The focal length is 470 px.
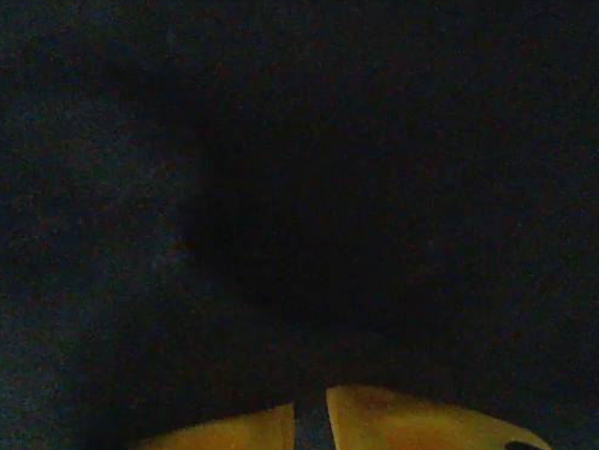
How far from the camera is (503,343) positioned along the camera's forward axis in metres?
0.10

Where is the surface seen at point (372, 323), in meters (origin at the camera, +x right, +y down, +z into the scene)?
(0.015, 0.020, 0.097)

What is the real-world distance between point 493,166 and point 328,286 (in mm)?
39

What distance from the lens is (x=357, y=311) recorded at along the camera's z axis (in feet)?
0.32

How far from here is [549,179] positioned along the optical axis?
0.09m

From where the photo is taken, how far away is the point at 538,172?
0.09 metres

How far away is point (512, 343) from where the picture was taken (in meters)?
0.10

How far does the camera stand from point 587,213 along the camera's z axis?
88 millimetres

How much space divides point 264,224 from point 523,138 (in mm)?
50

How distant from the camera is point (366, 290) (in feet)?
0.31

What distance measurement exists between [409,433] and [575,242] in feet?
0.17

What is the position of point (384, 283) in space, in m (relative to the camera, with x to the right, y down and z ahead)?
(0.017, 0.012, 0.095)

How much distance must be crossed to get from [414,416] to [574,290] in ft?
0.16

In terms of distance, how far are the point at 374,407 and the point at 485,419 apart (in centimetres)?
1.7

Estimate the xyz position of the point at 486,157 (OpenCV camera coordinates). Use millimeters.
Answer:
(34, -12, 85)

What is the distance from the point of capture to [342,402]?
8.3 cm

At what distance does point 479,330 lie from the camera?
9.9 cm

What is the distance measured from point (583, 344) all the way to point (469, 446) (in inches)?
2.10
